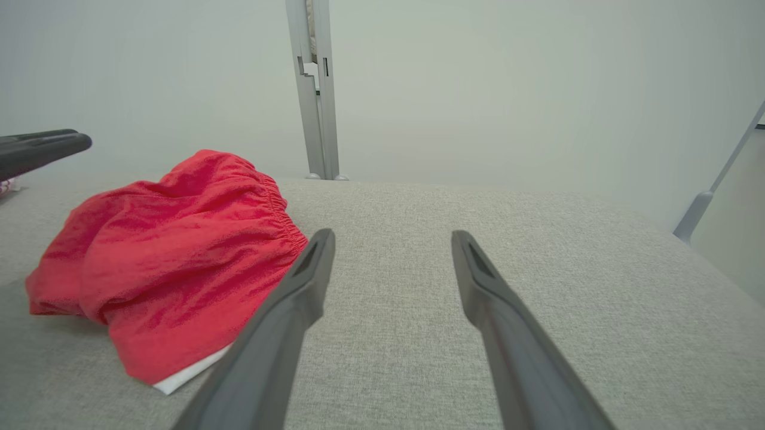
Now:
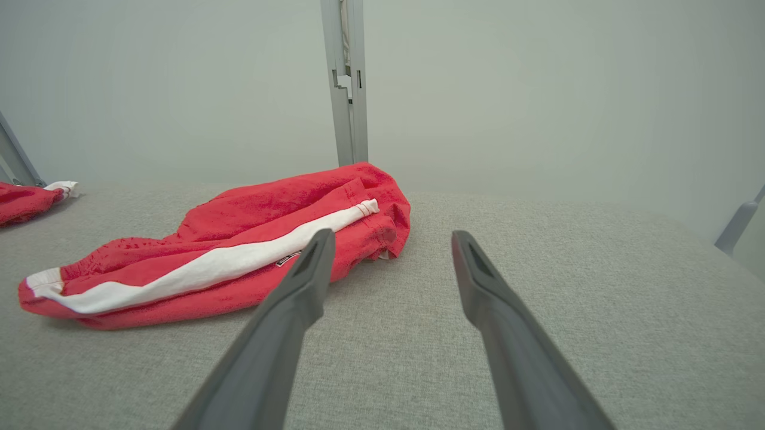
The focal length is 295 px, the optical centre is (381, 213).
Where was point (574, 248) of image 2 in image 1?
[534, 235]
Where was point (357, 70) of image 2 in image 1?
[324, 58]
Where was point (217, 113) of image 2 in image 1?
[176, 102]
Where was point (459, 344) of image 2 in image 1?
[414, 334]
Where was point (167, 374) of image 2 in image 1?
[99, 376]
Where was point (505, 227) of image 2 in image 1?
[468, 215]
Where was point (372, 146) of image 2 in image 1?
[341, 138]
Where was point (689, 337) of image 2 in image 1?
[642, 320]
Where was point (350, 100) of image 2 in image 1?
[317, 91]
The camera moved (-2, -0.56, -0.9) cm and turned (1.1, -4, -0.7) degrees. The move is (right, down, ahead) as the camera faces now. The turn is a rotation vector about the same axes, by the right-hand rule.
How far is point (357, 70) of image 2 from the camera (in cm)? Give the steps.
Same point in image 1: (324, 58)
Lens distortion: small
Without the rotation = (324, 58) rotated by (-1.1, 4, 0.7) degrees = (347, 66)
Shift in x = 347 − 357 = -10 px
Pixels from centre = 347 − 381 = -34 px
Depth = (focal length × move right − pixels from centre × move ahead) ÷ shift = (295 × (-2) − (-34) × (-0.9)) ÷ (-10) = (-590 − 30.6) ÷ (-10) = -620.6 ÷ (-10) = 62.1 cm
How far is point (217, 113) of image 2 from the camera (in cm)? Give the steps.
Same point in image 1: (176, 102)
Lens distortion: small
Without the rotation = (176, 102) rotated by (-1.1, 4, 0.7) degrees = (208, 111)
Shift in x = 208 − 217 = -9 px, too small to triangulate
Estimated depth ≈ 70.2 cm
